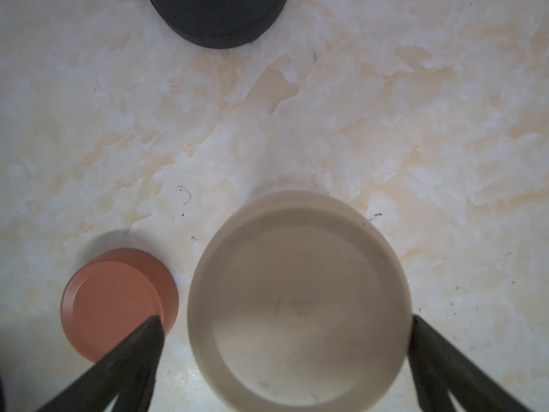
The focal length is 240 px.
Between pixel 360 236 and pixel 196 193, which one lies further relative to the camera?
pixel 196 193

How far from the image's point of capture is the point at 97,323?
194 mm

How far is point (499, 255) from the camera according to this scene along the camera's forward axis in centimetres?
19.6

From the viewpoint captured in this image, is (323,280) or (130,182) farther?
(130,182)

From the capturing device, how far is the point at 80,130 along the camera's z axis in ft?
0.64

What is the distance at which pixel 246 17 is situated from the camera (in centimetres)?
17.1

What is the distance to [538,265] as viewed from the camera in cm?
19.7

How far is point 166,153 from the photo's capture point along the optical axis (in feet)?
0.64

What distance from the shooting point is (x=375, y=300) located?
8.5cm

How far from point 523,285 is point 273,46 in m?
0.27

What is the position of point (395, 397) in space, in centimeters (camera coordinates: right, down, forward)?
(10.5, 15.3, 21.3)

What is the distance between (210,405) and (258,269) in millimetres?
198

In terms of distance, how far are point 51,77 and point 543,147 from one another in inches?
15.38

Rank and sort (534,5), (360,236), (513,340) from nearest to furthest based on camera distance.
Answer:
(360,236)
(534,5)
(513,340)

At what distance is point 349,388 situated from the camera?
9.0 cm

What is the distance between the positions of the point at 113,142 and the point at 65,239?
0.09 metres

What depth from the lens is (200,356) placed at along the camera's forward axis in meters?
0.09

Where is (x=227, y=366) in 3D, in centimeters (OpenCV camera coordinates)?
(-1.7, 5.3, 9.0)

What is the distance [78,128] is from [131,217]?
0.08 m

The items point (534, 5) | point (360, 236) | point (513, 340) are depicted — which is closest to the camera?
point (360, 236)

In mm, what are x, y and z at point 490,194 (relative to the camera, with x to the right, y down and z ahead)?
(175, -9, 190)

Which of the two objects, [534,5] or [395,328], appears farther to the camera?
[534,5]

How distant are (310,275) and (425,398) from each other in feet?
0.18
